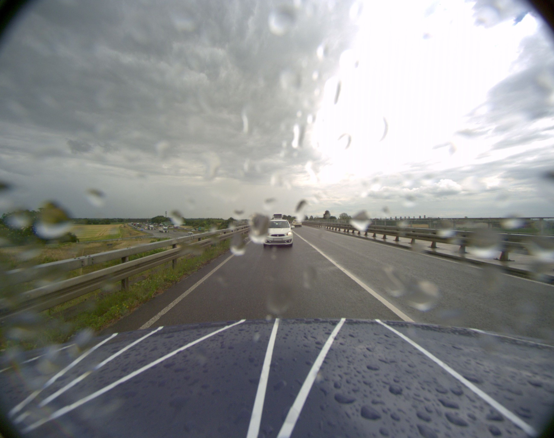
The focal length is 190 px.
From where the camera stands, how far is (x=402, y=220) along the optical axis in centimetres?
1583

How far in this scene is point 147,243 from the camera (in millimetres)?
71249

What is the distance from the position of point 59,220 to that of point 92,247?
2586 cm

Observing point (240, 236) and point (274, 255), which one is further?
point (240, 236)

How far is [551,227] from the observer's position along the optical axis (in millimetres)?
7197

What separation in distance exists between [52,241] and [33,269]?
38823mm

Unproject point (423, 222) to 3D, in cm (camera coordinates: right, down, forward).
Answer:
(1010, 13, 1352)

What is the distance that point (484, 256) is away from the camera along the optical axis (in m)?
7.41

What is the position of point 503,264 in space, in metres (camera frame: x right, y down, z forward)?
(6.86, 1.30, 5.92)

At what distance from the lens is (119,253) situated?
5265 centimetres

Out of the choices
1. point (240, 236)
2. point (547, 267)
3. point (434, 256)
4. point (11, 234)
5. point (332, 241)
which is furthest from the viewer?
point (11, 234)

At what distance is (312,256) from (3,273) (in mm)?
71955

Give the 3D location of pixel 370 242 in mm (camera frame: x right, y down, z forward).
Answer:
(6040, 1383, 12656)

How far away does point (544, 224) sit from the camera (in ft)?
24.4

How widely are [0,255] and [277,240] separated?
77.9 m

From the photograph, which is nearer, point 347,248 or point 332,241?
point 347,248

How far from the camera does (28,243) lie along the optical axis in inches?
2655

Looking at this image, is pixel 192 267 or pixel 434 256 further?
pixel 434 256

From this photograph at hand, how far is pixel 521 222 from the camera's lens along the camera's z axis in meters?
8.12

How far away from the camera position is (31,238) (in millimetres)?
67390

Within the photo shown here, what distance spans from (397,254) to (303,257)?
4235 millimetres

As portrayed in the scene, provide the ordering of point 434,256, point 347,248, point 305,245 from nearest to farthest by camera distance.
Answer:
1. point 434,256
2. point 347,248
3. point 305,245

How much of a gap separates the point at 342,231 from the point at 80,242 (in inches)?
3588
